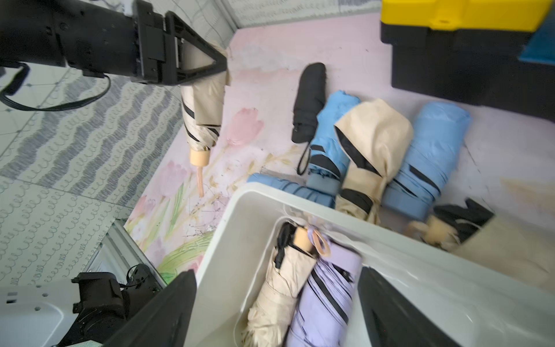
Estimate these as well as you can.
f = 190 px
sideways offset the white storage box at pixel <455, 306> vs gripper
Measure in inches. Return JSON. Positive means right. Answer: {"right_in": 8.2}
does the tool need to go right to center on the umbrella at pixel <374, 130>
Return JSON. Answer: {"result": true}
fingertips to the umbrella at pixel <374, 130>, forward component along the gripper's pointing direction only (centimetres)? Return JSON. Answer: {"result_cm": 16.8}
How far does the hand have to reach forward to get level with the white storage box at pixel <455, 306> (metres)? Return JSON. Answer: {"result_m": 0.074}
